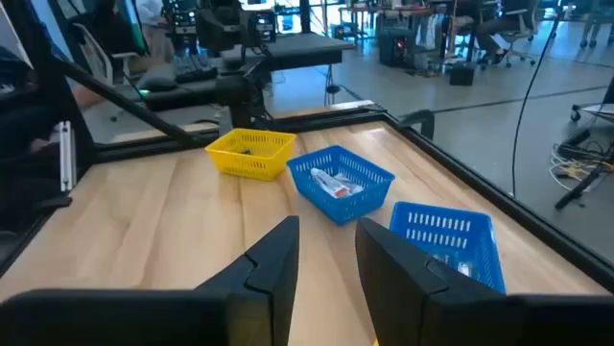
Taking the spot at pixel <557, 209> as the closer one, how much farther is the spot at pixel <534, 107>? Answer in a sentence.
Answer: Along the optical axis, the spot at pixel <534, 107> lies beyond the spot at pixel <557, 209> by 1.249 m.
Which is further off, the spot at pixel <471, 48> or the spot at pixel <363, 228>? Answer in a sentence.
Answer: Measured from the camera, the farther of the spot at pixel <471, 48> and the spot at pixel <363, 228> is the spot at pixel <471, 48>.
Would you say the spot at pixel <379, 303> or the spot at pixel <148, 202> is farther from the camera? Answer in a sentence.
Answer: Between the spot at pixel <379, 303> and the spot at pixel <148, 202>, the greater distance from the camera belongs to the spot at pixel <148, 202>.
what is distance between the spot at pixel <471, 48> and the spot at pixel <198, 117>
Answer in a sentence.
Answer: distance from the spot at pixel <471, 48> to the spot at pixel <198, 117> is roughly 4.398 m
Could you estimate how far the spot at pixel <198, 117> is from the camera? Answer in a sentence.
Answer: The range from the camera to the spot at pixel <198, 117> is 1.018 m.
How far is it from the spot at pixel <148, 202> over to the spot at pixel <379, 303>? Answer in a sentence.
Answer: The actual distance between the spot at pixel <148, 202> and the spot at pixel <379, 303> is close to 0.566 m.
